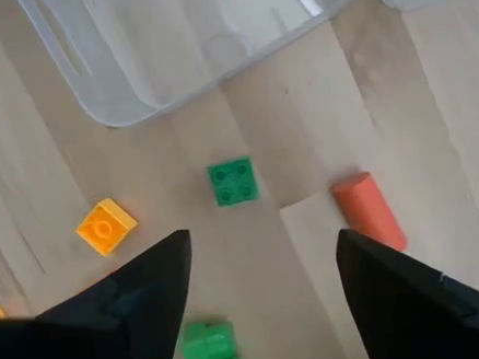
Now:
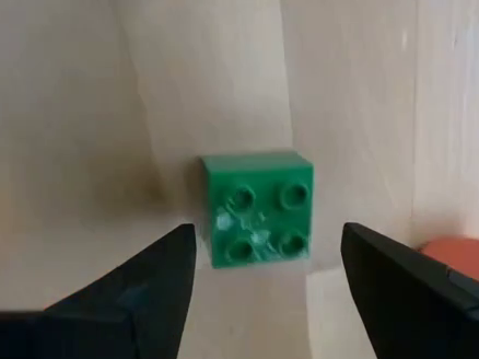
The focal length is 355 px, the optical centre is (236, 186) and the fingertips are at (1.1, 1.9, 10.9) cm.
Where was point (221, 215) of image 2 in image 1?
[214, 183]
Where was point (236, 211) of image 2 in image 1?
[219, 180]
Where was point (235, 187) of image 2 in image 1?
[217, 171]
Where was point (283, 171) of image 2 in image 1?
[236, 161]
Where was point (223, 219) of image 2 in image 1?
[215, 185]
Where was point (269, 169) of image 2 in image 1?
[230, 162]
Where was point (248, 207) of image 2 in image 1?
[224, 177]
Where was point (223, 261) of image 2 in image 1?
[221, 202]
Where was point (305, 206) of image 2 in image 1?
[247, 173]
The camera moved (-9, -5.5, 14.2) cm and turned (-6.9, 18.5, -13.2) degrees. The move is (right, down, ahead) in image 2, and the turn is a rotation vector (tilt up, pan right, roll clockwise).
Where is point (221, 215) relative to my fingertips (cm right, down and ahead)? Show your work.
Match in image 1: (214, 183)
Lens distortion: small
Corrected for the turn = (214, 183) rotated by (6.9, -18.5, 13.2) degrees = (99, 119)
Shift in x = 99 − 221 = -122 px
Pixels from centre = 99 − 236 = -137 px
Depth = (focal length × move right − pixels from centre × move ahead) ÷ shift = (355 × (-9) − (-137) × 14.2) ÷ (-122) = (-3195 − (-1945.4)) ÷ (-122) = -1249.6 ÷ (-122) = 10.2 cm
Right of the camera = (x − centre x) × depth ÷ focal length = (221 − 236) × 10.2 ÷ 355 = -0.4 cm
Down from the camera = (y − centre y) × depth ÷ focal length = (215 − 186) × 10.2 ÷ 355 = 0.8 cm
From the fingertips = (right, down, depth) − fingertips = (-0.4, 0.8, 10.2) − (1.1, 1.9, 10.9) = (-1.5, -1.1, -0.7) cm
Between the fingers? maybe
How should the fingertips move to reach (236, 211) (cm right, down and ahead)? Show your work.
Match in image 1: (219, 180)
Lens distortion: small
Corrected for the turn = (219, 180) rotated by (6.9, -18.5, 13.2) degrees = (105, 117)
Shift in x = 105 − 236 = -131 px
Pixels from centre = 105 − 236 = -131 px
Depth = (focal length × move right − pixels from centre × move ahead) ÷ shift = (355 × (-9) − (-131) × 14.2) ÷ (-131) = (-3195 − (-1860.2)) ÷ (-131) = -1334.8 ÷ (-131) = 10.2 cm
Right of the camera = (x − centre x) × depth ÷ focal length = (236 − 236) × 10.2 ÷ 355 = 0.0 cm
Down from the camera = (y − centre y) × depth ÷ focal length = (211 − 186) × 10.2 ÷ 355 = 0.7 cm
From the fingertips = (right, down, depth) − fingertips = (0.0, 0.7, 10.2) − (1.1, 1.9, 10.9) = (-1.1, -1.2, -0.7) cm
Between the fingers? maybe
